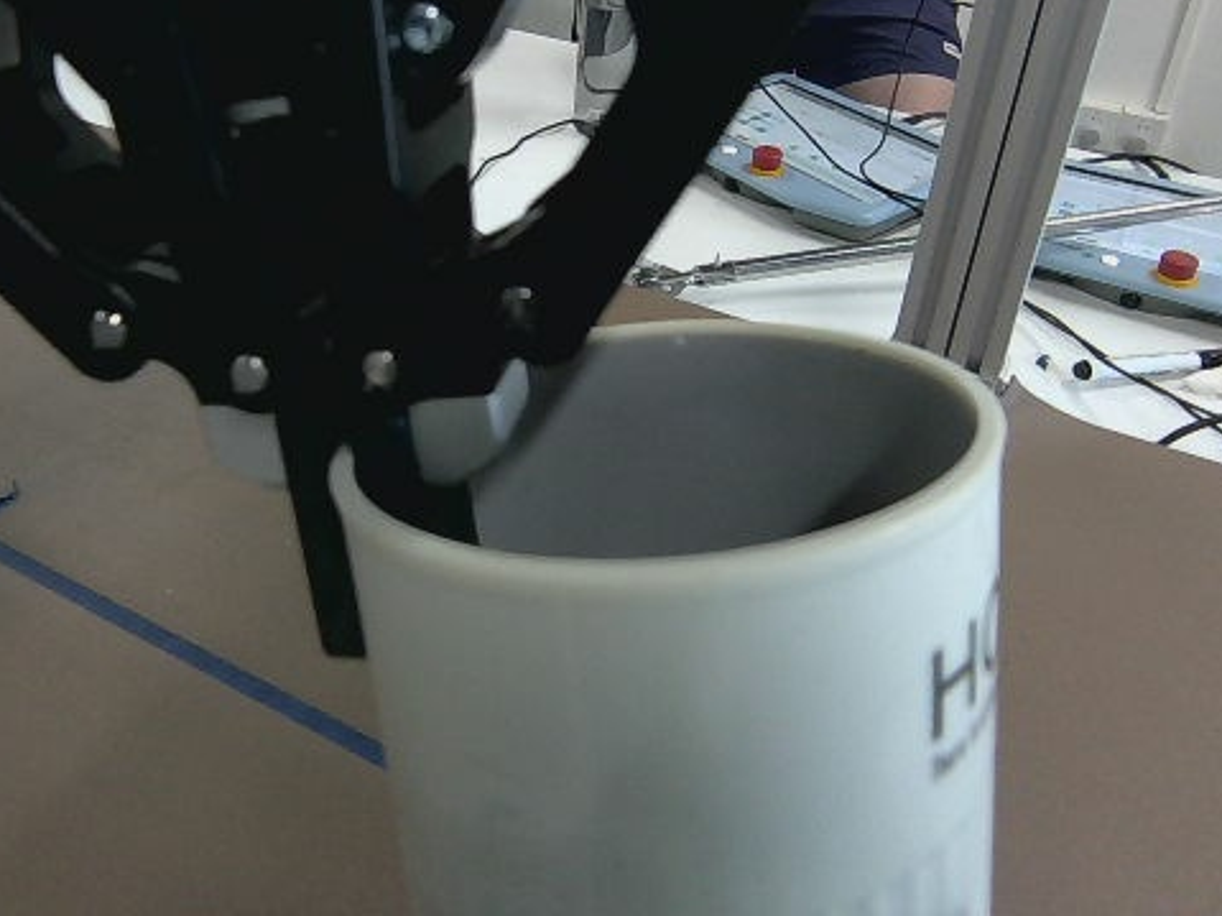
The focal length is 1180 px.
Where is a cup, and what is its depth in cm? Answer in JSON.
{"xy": [695, 685], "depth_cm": 14.2}
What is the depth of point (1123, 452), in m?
0.67
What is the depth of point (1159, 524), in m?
0.62
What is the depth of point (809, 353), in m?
0.20
